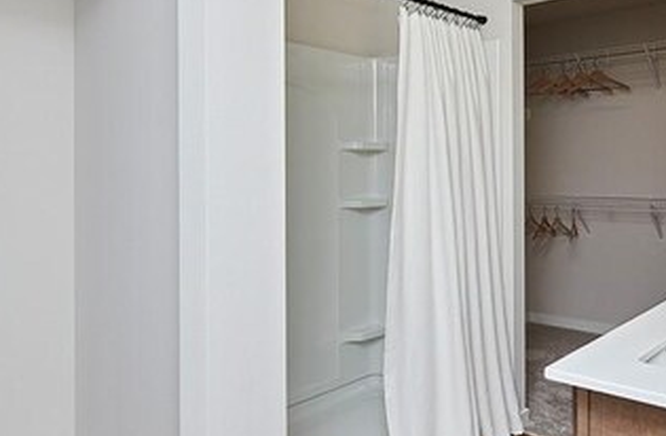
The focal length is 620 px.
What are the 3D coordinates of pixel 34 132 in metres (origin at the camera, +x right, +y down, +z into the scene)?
(-1.09, -0.32, 2.33)

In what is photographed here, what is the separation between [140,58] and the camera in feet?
6.56

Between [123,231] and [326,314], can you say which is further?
[326,314]

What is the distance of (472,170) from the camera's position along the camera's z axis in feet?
9.14

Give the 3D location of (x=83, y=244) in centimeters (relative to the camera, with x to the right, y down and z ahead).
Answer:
(-92, 9, 241)

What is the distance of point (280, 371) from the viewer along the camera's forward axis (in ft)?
6.05

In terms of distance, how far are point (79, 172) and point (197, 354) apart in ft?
3.57

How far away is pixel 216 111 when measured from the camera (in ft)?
5.31

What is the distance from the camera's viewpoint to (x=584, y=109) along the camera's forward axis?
15.2ft

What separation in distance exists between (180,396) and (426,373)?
1195 millimetres

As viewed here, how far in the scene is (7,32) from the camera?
7.32 ft

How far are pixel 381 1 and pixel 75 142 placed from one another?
189 centimetres

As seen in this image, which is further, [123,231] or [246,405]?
[123,231]

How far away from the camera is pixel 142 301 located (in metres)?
2.06

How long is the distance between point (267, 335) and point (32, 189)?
1149 millimetres

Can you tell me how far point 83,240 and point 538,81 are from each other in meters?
3.63

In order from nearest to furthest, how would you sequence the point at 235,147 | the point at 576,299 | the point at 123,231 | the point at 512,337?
1. the point at 235,147
2. the point at 123,231
3. the point at 512,337
4. the point at 576,299

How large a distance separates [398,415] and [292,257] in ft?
3.07

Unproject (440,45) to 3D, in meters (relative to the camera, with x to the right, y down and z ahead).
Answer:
(0.48, -0.76, 2.64)

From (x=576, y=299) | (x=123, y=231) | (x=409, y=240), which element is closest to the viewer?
(x=123, y=231)

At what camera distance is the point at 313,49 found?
122 inches

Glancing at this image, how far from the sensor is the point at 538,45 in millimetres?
4773
